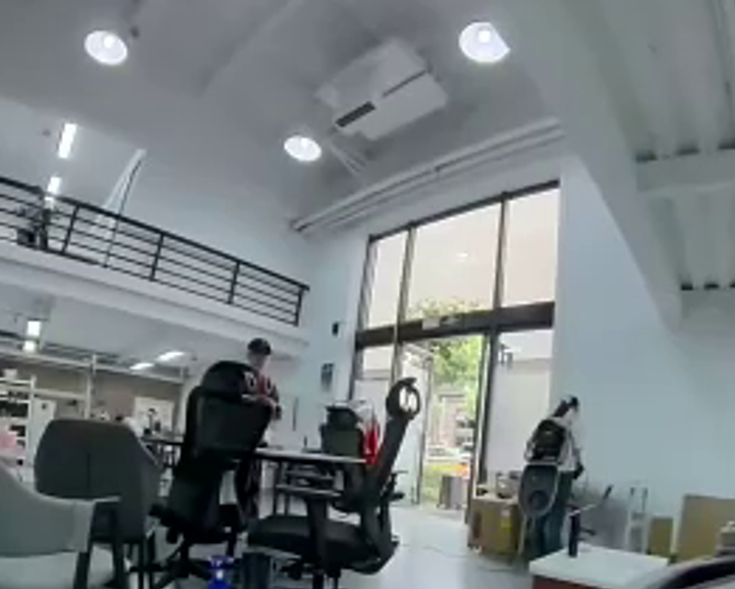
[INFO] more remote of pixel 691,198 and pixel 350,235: pixel 350,235
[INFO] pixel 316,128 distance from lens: 22 ft
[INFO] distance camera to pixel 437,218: 22 ft
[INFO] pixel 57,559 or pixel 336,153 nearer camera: pixel 57,559
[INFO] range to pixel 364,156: 23 ft
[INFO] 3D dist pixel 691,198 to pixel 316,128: 18 ft
